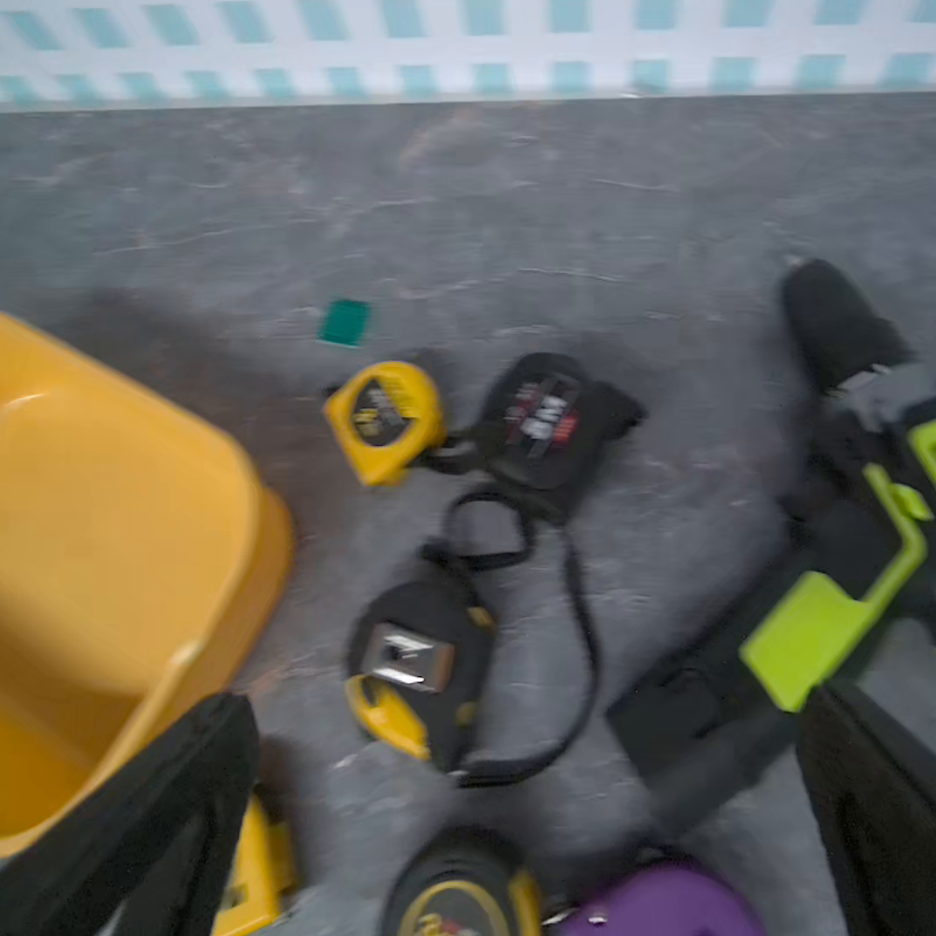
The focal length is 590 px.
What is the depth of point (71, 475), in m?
0.341
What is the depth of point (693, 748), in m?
0.217
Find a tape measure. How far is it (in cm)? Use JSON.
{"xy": [466, 890], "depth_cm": 22.0}
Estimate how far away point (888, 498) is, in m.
0.251
